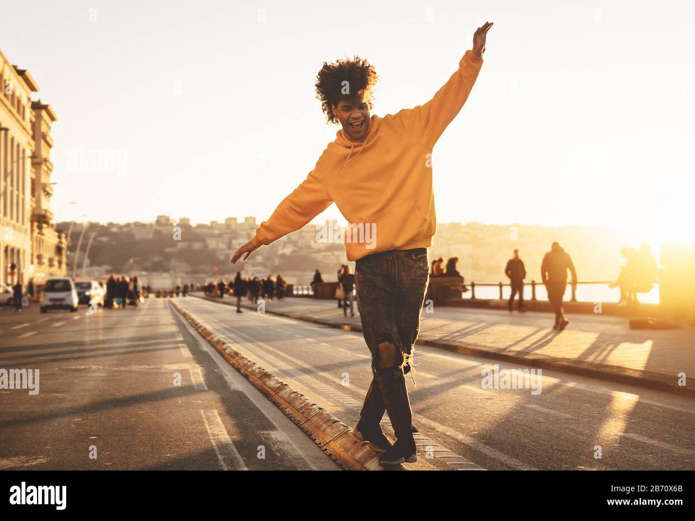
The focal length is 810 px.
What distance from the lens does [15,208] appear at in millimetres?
77570

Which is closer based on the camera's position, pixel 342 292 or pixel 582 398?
pixel 582 398

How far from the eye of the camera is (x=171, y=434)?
627 cm

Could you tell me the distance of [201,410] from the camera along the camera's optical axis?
7615mm

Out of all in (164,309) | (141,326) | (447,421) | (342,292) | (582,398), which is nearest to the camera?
(447,421)

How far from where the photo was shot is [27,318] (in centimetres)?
3017

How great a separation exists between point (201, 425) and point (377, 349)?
275 cm

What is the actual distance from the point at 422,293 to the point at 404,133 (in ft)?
3.02

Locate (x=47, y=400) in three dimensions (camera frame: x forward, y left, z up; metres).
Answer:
(8.32, 3.08, -1.44)

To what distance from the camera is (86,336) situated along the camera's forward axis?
18865 millimetres

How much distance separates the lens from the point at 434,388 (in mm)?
8939

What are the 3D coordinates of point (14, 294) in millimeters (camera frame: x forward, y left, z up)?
(40284, 16589, -1703)

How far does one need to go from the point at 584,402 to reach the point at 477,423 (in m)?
1.66

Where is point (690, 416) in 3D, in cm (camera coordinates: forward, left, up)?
(693, -293, -133)

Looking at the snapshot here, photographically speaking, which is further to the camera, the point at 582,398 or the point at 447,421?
the point at 582,398

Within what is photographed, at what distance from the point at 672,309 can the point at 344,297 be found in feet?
41.5

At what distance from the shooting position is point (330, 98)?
15.7 ft

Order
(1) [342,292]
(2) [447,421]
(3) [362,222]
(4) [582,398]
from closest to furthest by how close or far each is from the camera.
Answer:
1. (3) [362,222]
2. (2) [447,421]
3. (4) [582,398]
4. (1) [342,292]

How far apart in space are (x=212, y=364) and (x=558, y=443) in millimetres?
7359

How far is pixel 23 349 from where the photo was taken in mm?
14966

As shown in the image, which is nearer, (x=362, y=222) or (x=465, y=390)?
(x=362, y=222)

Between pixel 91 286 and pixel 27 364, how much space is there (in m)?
38.3

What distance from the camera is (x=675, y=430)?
20.5 ft
